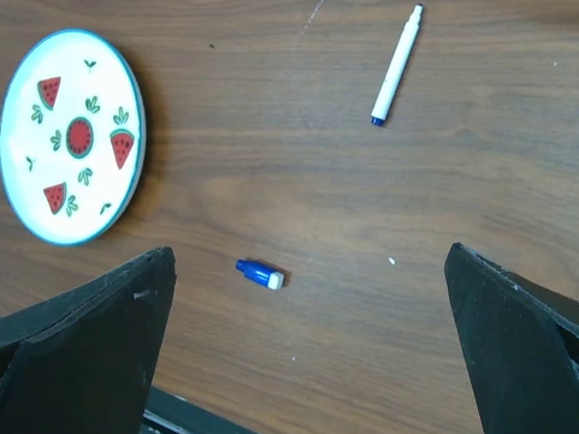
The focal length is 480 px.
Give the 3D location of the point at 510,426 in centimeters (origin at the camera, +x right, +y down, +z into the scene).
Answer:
(4.8, 4.5, 10.0)

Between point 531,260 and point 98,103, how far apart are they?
1.294 ft

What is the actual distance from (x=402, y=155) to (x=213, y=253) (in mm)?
178

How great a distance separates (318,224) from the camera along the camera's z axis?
354mm

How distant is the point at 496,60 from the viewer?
28.8cm

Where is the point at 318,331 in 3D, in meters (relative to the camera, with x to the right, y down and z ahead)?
(0.022, 0.085, 0.358)

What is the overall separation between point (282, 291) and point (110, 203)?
0.19 meters

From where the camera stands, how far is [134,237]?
447 millimetres

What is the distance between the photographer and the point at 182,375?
16.74 inches

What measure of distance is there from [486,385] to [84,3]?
505 mm

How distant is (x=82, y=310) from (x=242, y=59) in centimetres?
32.1

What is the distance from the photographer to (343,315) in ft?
1.14

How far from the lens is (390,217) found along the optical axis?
326 millimetres

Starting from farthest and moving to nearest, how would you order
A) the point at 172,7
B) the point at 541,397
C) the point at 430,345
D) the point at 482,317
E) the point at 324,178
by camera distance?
1. the point at 172,7
2. the point at 324,178
3. the point at 430,345
4. the point at 482,317
5. the point at 541,397

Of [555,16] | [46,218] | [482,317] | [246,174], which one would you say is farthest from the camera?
[46,218]

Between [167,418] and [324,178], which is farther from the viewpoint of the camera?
[167,418]

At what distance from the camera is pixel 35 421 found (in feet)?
0.26

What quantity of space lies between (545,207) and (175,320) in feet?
1.02

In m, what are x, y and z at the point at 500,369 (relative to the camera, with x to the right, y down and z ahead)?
(0.048, 0.035, 0.105)

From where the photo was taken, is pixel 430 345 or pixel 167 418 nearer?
pixel 430 345

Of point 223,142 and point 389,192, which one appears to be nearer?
point 389,192

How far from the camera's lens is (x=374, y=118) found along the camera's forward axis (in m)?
0.32

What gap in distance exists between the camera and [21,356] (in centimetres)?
7.5
